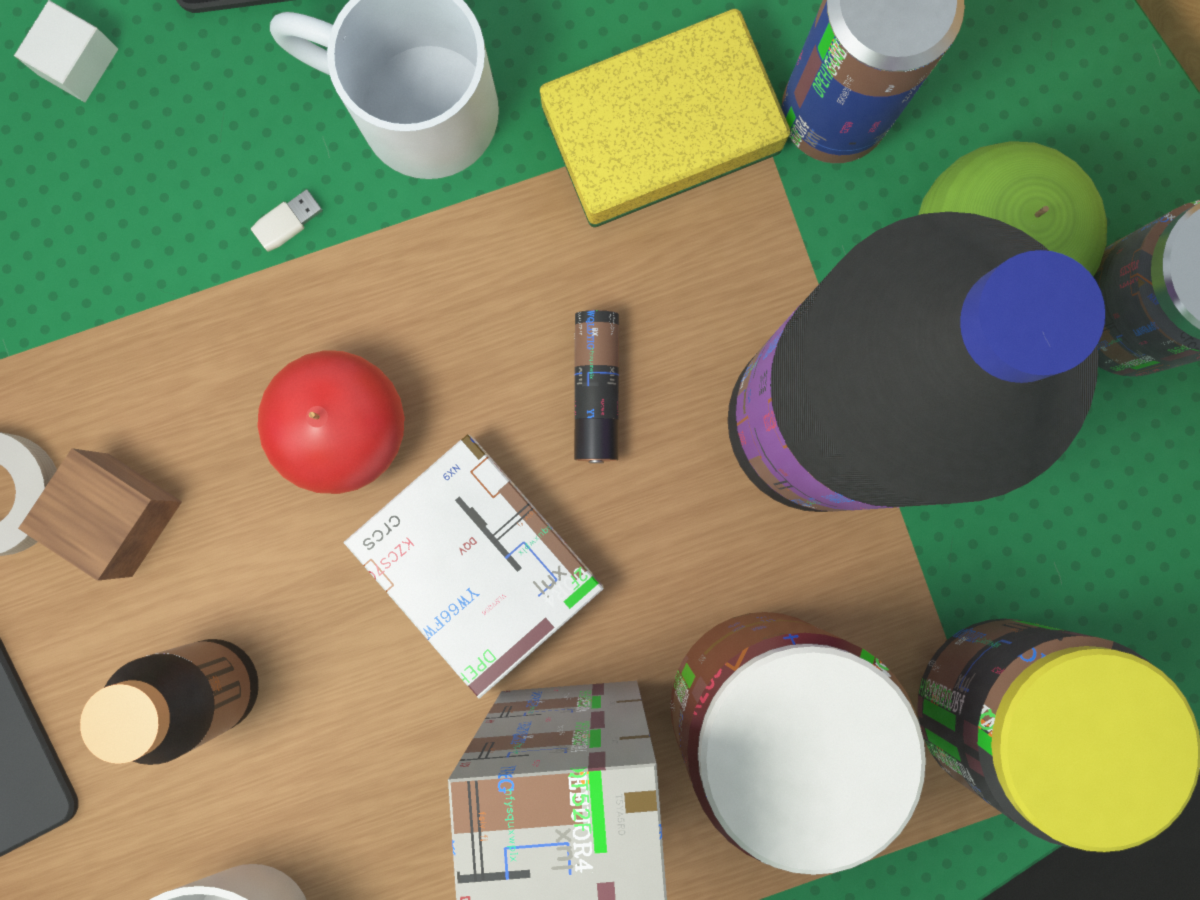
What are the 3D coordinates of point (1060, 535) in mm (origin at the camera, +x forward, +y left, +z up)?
(611, -221, -41)

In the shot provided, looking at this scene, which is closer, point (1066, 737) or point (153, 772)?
point (1066, 737)

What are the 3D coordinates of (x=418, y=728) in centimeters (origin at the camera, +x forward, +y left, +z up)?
(60.5, 8.6, -13.2)

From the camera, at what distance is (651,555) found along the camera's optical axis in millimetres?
610

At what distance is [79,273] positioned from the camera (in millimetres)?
618

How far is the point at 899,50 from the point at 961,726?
0.272m

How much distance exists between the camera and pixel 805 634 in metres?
0.484

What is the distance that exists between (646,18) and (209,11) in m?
0.214

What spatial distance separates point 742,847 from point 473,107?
1.078ft

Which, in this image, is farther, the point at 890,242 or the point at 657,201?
the point at 657,201

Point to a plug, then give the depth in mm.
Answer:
(286,220), 613 mm

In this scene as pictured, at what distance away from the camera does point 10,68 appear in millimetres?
625

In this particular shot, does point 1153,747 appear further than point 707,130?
No

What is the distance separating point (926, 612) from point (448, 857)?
0.255 metres

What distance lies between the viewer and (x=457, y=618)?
1.902 feet

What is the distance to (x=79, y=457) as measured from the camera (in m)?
0.570

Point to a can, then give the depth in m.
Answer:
(863,71), 0.499 m

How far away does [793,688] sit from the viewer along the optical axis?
464 millimetres

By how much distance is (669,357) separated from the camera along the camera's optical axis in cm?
61.6
